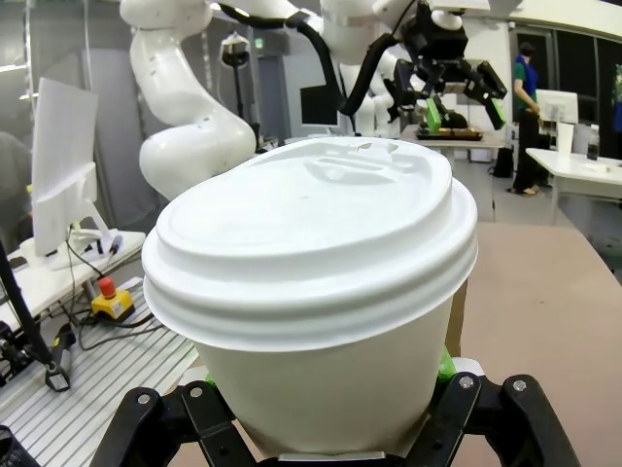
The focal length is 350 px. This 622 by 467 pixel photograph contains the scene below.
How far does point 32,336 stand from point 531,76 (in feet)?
14.456

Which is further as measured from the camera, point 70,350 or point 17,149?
point 17,149

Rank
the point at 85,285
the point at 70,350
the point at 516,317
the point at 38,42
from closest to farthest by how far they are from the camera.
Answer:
1. the point at 516,317
2. the point at 70,350
3. the point at 85,285
4. the point at 38,42

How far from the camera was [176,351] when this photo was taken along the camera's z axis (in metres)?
0.636

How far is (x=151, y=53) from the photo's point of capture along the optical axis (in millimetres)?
569

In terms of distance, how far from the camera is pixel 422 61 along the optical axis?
1.285 ft

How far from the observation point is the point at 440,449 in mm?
75

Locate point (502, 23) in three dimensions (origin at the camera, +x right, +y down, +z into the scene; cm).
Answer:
(319.5, -362.0, 447.6)

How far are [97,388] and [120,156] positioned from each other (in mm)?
3372

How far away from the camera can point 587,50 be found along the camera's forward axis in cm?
402.2

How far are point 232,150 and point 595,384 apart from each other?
693 millimetres

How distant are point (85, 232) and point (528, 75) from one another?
419.0cm

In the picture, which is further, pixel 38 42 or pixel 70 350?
pixel 38 42

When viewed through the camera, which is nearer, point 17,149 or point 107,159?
point 17,149

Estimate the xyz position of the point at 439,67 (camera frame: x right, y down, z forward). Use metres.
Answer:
(0.160, -0.216, 0.384)

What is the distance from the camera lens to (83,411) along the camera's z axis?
47.7 cm

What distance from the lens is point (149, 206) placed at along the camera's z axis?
3.775m

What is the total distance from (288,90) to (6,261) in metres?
6.254

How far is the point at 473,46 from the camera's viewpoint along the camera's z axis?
4.839m

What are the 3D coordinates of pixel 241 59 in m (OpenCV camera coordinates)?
(-0.434, -1.122, 1.968)

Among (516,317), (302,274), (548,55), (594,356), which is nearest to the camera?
(302,274)

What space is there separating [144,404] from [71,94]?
0.896 m

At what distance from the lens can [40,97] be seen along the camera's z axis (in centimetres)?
47.1
